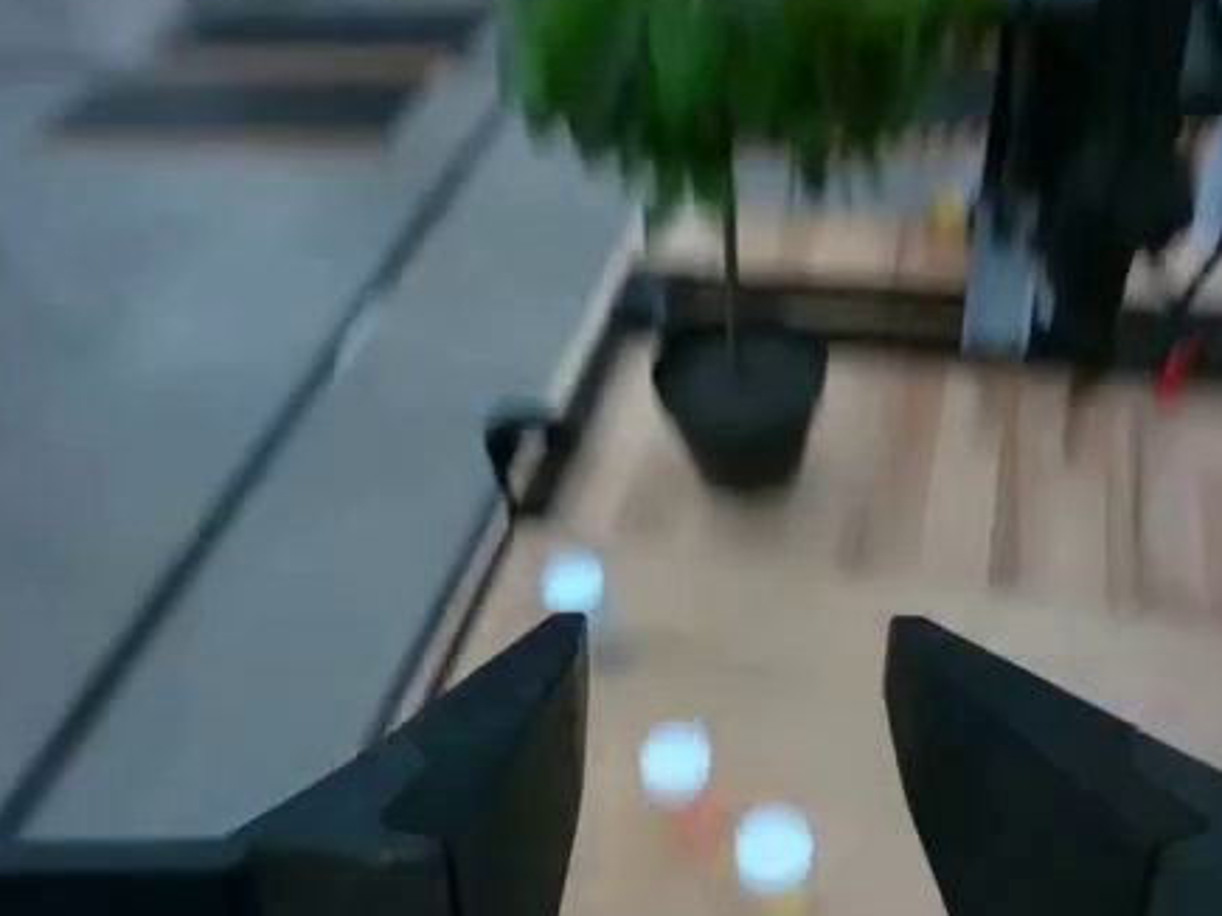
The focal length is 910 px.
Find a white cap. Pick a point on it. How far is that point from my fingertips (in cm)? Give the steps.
Where the fingertips would meet: pixel (741, 653), depth ≈ 11.0 cm
White cap: pixel (771, 827), depth ≈ 31.4 cm
Forward = object depth − fingertip depth = 31.4 − 11.0 = 20.4 cm
Right of the fingertips ≈ 2.9 cm
Down from the fingertips ≈ 9.6 cm
Straight-line distance = √(forward² + right² + down²) = √(20.4² + 2.9² + 9.6²) = 22.7 cm
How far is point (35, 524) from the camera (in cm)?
202.2
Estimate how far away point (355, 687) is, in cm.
163.2
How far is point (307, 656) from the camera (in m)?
1.69
